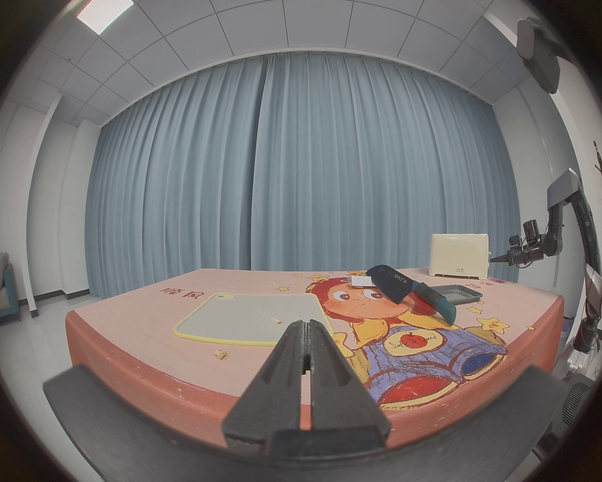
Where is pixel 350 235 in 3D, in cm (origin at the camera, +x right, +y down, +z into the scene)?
(35.0, -3.1, 114.4)

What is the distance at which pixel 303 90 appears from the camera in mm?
1132

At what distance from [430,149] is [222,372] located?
183.4 cm

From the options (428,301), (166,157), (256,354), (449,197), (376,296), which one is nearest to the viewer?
(256,354)

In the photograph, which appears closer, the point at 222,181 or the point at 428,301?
the point at 428,301

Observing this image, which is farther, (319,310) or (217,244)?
(217,244)

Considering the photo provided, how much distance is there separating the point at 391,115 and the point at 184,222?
2.03 metres

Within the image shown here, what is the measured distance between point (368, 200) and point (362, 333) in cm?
109.7

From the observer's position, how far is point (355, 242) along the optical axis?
45.00 inches

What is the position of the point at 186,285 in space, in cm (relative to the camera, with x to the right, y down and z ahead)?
(-35.6, 14.2, 43.2)

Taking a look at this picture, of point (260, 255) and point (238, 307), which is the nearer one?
point (238, 307)

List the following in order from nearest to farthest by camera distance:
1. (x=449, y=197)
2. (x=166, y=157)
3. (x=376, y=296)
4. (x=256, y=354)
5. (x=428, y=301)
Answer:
(x=256, y=354)
(x=428, y=301)
(x=376, y=296)
(x=449, y=197)
(x=166, y=157)

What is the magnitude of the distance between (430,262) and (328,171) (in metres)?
0.91

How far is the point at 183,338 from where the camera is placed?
18.8 centimetres

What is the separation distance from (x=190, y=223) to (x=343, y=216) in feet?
4.02

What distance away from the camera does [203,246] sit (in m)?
1.18

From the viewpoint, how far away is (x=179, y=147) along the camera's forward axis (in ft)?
3.88

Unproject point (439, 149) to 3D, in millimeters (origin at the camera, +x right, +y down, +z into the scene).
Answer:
(1263, -818, 1087)

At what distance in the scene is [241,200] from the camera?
3.705 ft

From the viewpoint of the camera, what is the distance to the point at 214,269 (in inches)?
26.54

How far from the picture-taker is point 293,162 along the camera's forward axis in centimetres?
117.1

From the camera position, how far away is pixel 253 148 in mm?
1151

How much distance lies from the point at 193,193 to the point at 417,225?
184.8 centimetres
